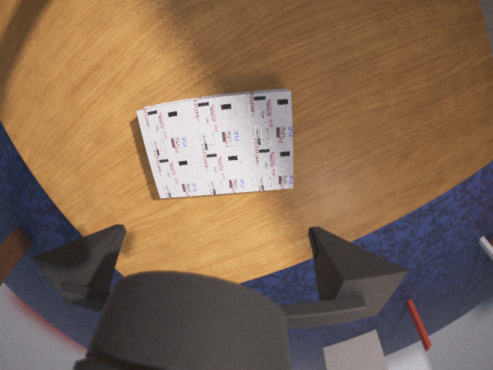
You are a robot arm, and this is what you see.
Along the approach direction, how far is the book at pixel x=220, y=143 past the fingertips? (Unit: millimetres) 199 millimetres
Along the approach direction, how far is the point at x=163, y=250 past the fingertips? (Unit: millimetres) 224 millimetres
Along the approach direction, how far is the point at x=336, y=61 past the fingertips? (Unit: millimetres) 227 millimetres
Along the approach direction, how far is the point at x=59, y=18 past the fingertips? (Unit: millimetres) 230 millimetres
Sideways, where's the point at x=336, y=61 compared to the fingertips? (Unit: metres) Right: 0.137 metres
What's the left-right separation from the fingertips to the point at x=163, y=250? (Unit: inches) Left: 6.0 inches
